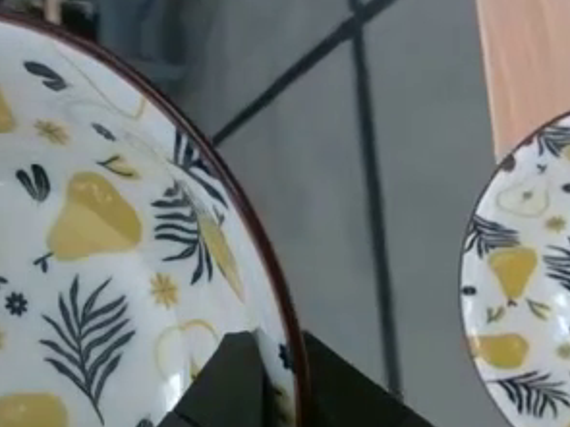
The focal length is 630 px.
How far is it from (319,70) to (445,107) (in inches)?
27.37

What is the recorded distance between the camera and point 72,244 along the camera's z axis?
13.4 cm

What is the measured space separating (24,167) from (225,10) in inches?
123.96

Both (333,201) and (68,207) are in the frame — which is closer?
(68,207)

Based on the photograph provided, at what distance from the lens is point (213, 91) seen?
10.513 ft

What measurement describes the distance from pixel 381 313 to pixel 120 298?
6.062ft

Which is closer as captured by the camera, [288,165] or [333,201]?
[333,201]

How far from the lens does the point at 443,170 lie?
172.7 cm

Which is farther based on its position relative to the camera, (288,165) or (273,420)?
(288,165)

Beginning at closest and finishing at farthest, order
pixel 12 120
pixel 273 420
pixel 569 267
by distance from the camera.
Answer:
pixel 273 420, pixel 12 120, pixel 569 267

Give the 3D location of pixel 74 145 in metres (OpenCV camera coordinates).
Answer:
(-0.042, -0.013, 0.121)

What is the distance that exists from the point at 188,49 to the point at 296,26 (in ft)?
4.01

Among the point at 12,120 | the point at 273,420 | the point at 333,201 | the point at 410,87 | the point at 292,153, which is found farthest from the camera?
the point at 292,153

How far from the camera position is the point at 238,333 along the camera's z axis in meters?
0.10

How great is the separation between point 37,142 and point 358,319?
1.97 metres

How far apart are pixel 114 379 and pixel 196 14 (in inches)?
139.47

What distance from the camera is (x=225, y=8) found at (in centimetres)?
311.2

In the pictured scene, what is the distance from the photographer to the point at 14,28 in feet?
0.33

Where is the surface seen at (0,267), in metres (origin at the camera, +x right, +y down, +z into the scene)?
(-0.066, 0.012, 0.138)

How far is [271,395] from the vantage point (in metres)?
0.09

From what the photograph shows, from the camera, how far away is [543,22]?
0.33m

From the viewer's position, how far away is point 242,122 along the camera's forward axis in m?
2.88

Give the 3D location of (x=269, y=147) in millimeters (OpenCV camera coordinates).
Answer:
(-72, -270, 2636)
